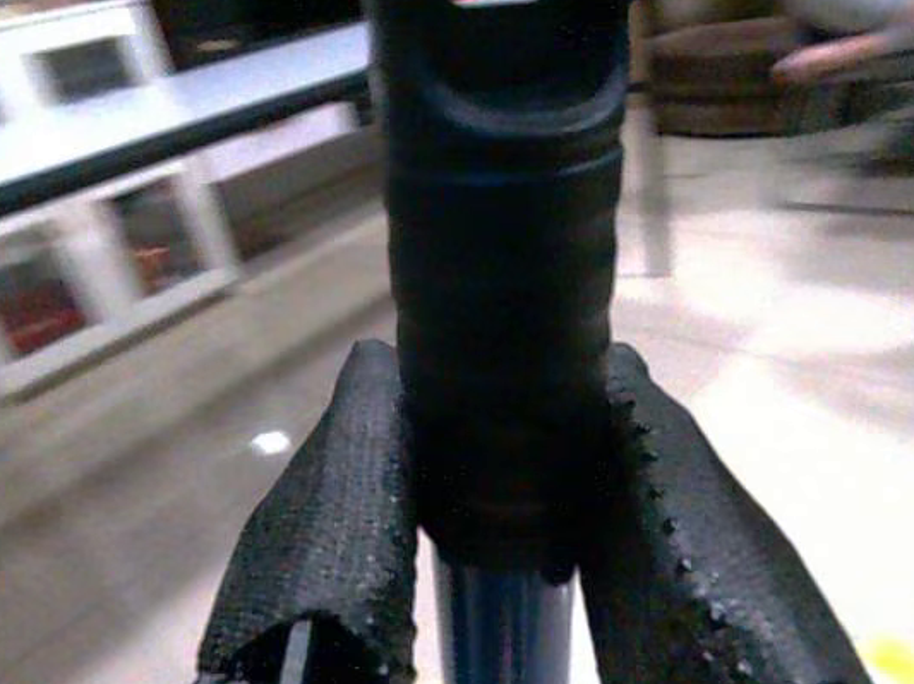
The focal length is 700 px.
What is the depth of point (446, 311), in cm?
6.8
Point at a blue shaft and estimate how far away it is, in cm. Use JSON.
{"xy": [503, 619], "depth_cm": 8.8}
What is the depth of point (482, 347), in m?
0.07
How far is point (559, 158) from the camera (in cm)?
6.0
